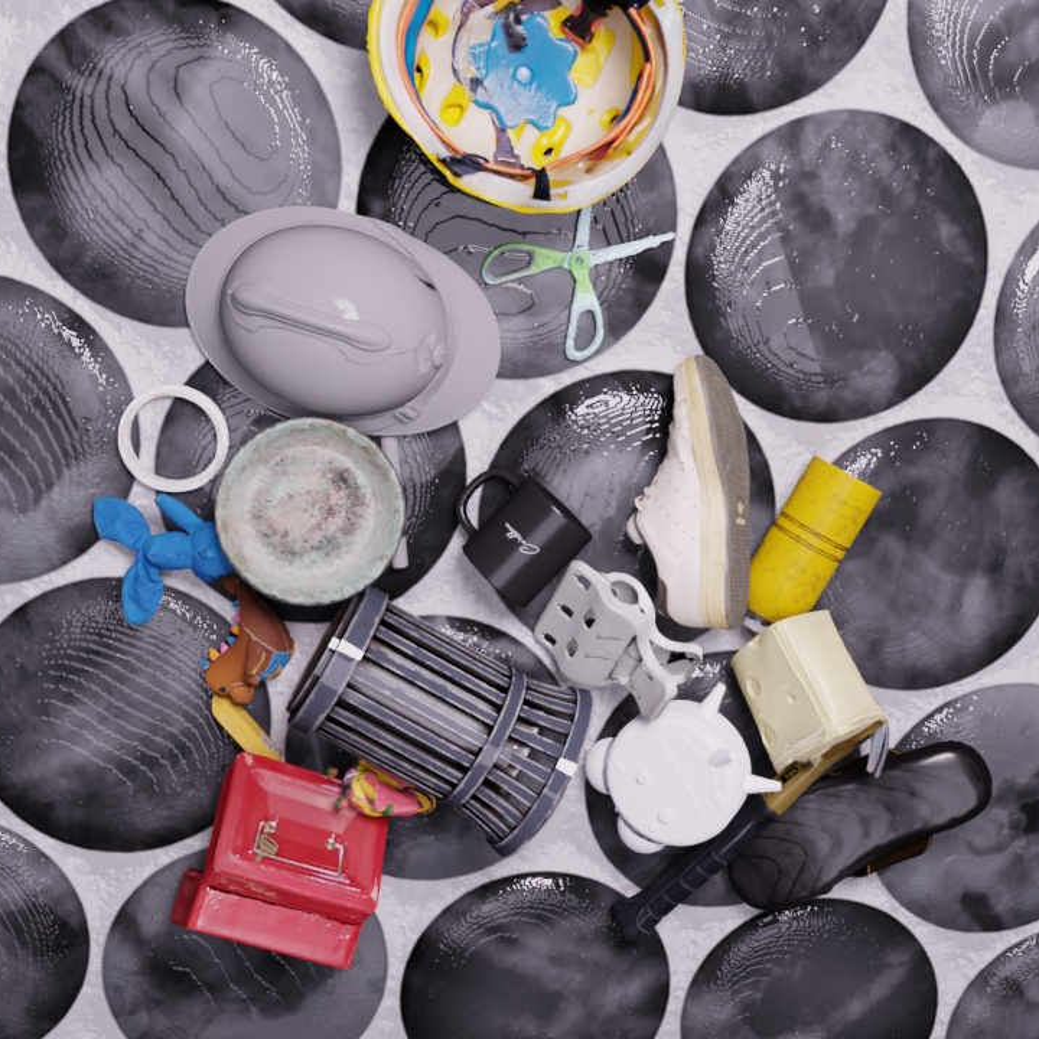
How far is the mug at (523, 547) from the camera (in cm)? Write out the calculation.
Opposite edges: (467, 485), (558, 576)
Actual size across the line of sight ≈ 11.3 cm
Size in pixels = √((558 − 467)² + (576 − 485)²) = 129 px
Focal length ≈ 1320 px
Depth = focal length × actual size ÷ size in pixels = 1320 × 11.3 ÷ 129 = 115.6 cm
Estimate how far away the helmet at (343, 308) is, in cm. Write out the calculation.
Opposite edges: (186, 284), (500, 355)
Actual size across the line of sight ≈ 26.2 cm
Size in pixels = √((500 − 186)² + (355 − 284)²) = 322 px
Depth = focal length × actual size ÷ size in pixels = 1320 × 26.2 ÷ 322 = 107.4 cm
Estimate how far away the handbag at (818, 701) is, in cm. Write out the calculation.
Opposite edges: (768, 625), (828, 751)
Actual size across the line of sight ≈ 12.5 cm
Size in pixels = √((828 − 768)² + (751 − 625)²) = 140 px
Depth = focal length × actual size ÷ size in pixels = 1320 × 12.5 ÷ 140 = 117.9 cm
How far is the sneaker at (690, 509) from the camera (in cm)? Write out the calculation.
Opposite edges: (695, 354), (695, 628)
Actual size across the line of sight ≈ 24.3 cm
Size in pixels = 628 − 354 = 274 px
Depth = focal length × actual size ÷ size in pixels = 1320 × 24.3 ÷ 274 = 117.1 cm
